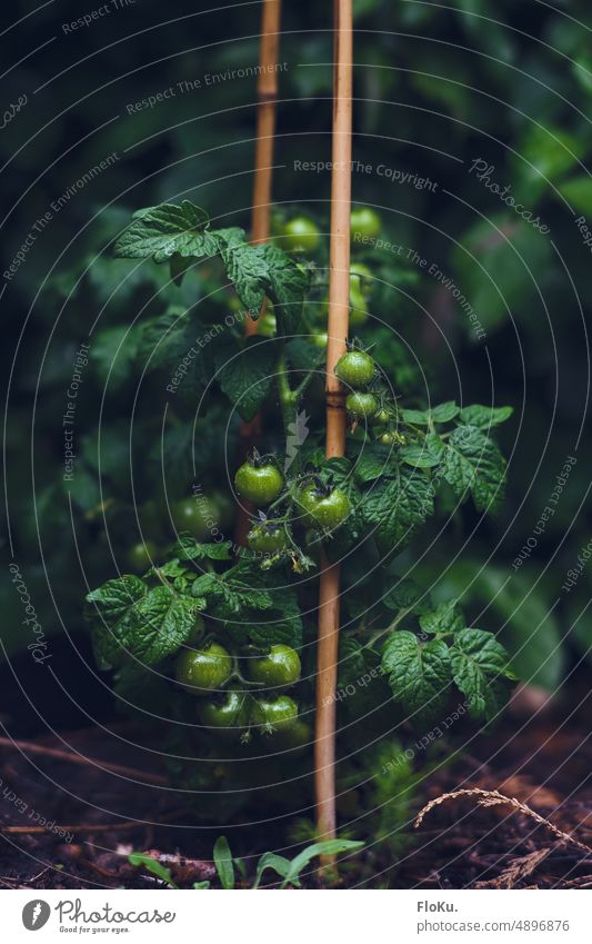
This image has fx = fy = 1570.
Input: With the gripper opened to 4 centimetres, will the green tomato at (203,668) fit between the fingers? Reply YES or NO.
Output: YES
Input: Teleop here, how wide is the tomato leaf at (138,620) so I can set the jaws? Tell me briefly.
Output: The width across the tomato leaf at (138,620) works out to 5.3 centimetres.
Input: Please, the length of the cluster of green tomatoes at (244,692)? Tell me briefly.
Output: Physically, the cluster of green tomatoes at (244,692) is about 7.9 centimetres in length.
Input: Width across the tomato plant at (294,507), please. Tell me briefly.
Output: For the tomato plant at (294,507), the width is 20.6 centimetres.
